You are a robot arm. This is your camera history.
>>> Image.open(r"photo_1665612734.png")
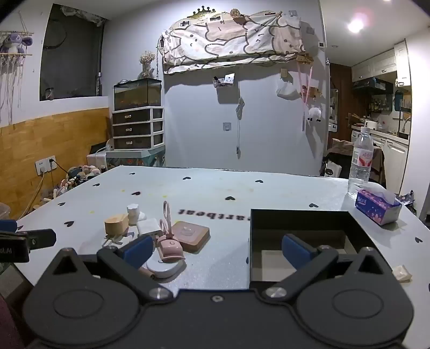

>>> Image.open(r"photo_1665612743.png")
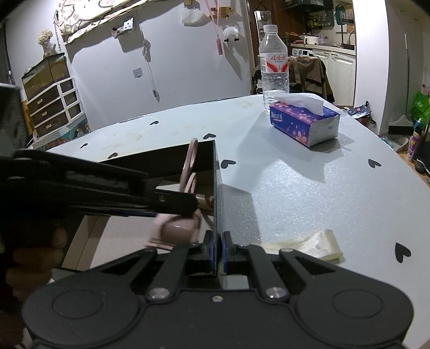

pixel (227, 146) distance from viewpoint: 35.6 centimeters
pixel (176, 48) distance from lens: 90.0 centimeters
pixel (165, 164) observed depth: 25.6 centimeters
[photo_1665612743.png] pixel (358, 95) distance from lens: 130.5 centimeters
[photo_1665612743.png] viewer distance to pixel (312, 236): 18.6 centimeters
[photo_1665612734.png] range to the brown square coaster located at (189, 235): 36.1 centimeters
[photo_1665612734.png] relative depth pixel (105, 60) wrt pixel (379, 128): -72.5 centimeters
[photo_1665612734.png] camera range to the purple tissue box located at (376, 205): 37.7 centimeters
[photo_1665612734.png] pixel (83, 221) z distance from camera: 40.6 centimeters
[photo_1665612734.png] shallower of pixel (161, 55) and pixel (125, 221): Pixel (125, 221)
